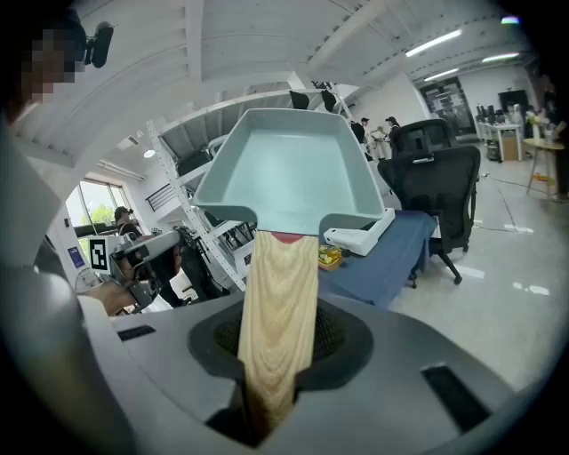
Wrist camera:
From where the picture was taken, the spot at (404, 166) is about fifty centimetres away.
The scene depth at the spot at (244, 178) is fifteen centimetres.
Depth-wise, of the spot at (177, 238) and the spot at (337, 116), the nearer is the spot at (337, 116).
The distance from the camera to the spot at (251, 141) comes out to seventeen centimetres.
